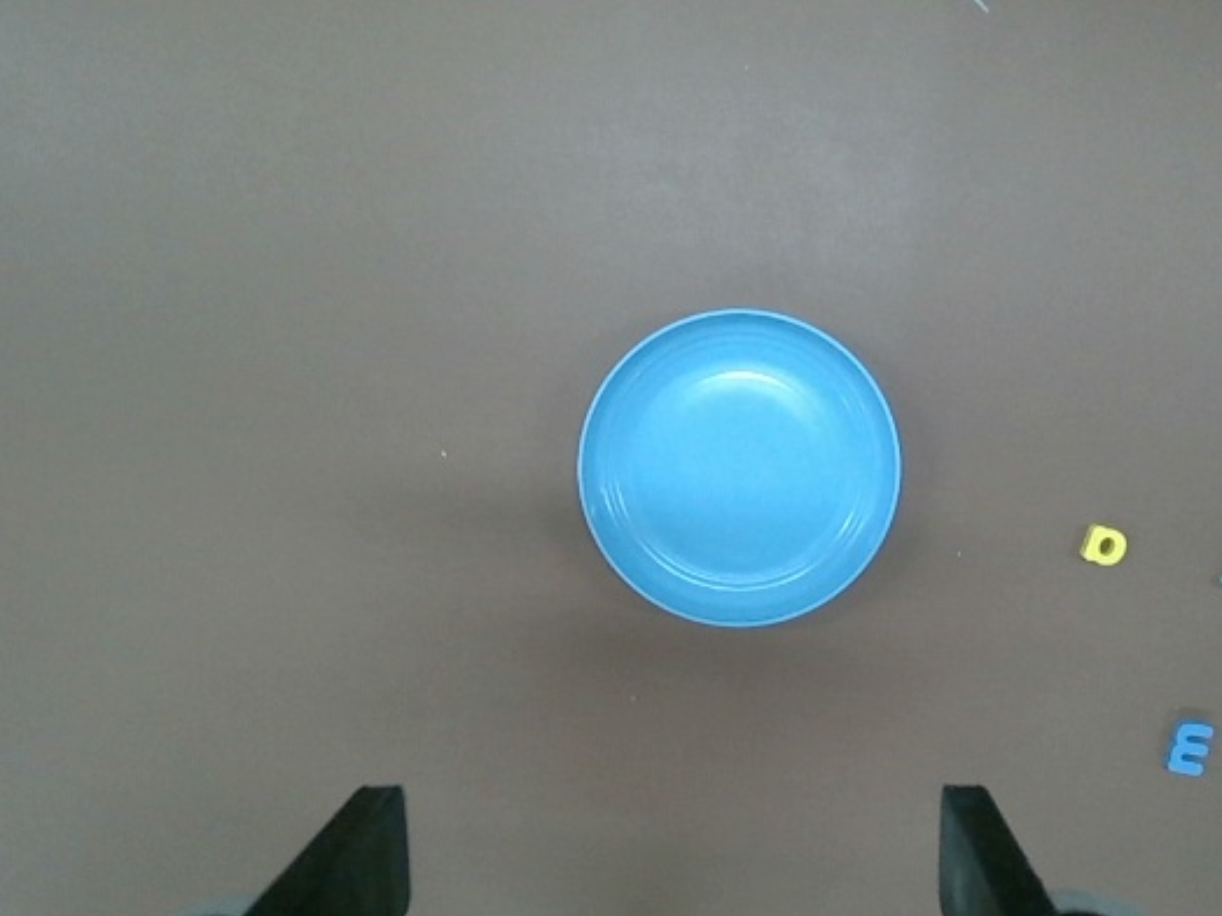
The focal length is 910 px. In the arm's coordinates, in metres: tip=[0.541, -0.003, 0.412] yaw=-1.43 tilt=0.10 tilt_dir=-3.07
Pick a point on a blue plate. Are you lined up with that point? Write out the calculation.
Blue plate: at (739, 470)
Going straight down, the gripper lands at: (722, 441)
Error right in the image ≈ 0.010 m
Error up in the image ≈ -0.019 m
Image right, in the arm's axes = (cos(yaw), sin(yaw)) = (cos(-1.43), sin(-1.43)) = (0.140, -0.990)
Image up, in the arm's axes = (-sin(yaw), cos(yaw)) = (0.990, 0.140)
Move = error right × image right + error up × image up = 0.010 × (0.140, -0.990) + (-0.019) × (0.990, 0.140) = (-0.017, -0.013) m
New position = tip + move = (0.541, -0.003) + (-0.017, -0.013) = (0.524, -0.016) m
Distance to move = √((-0.017)² + (-0.013)²) = 0.021 m
Lined up (within 0.02 m)? 0.021 ≥ 0.02, so no
